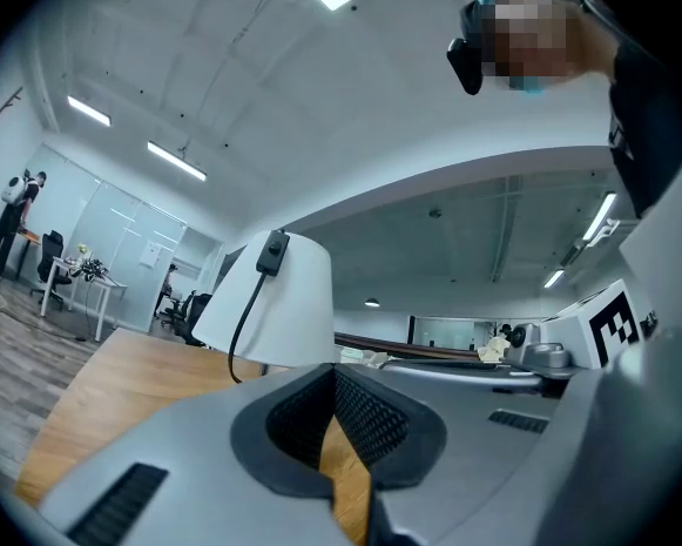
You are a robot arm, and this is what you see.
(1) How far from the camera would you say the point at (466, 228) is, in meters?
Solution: approx. 2.912 meters
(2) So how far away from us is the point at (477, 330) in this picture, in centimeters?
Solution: approx. 433.4 centimeters
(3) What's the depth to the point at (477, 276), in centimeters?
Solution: approx. 429.0 centimeters
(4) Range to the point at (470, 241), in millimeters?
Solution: approx. 3185 millimeters
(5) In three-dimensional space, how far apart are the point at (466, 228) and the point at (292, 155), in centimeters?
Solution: approx. 344.1 centimeters
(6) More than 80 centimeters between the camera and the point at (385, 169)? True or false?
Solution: true
